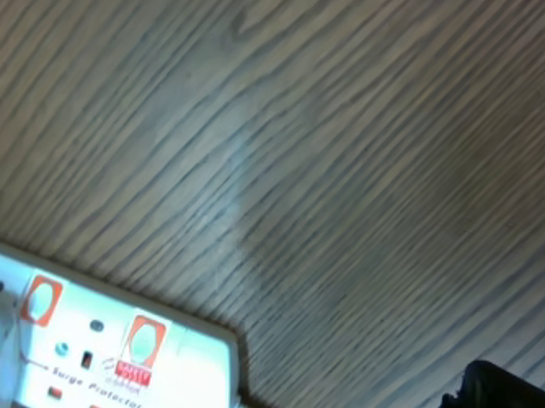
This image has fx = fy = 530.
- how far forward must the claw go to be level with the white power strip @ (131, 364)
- 11.4cm
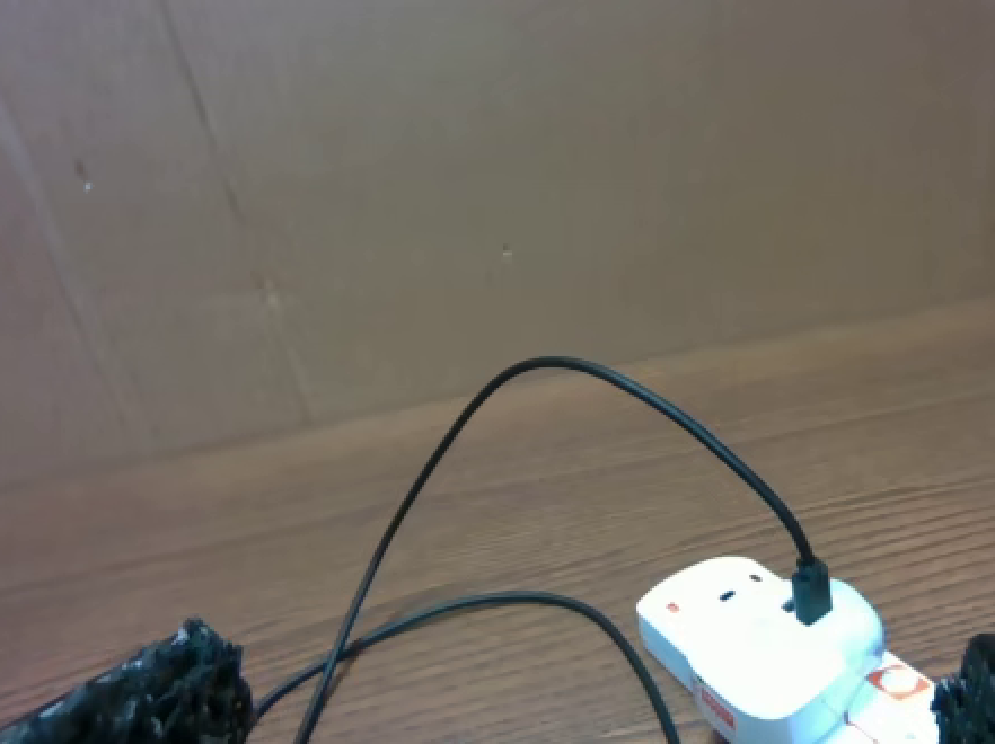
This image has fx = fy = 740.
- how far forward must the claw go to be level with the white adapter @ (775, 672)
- 11.6cm
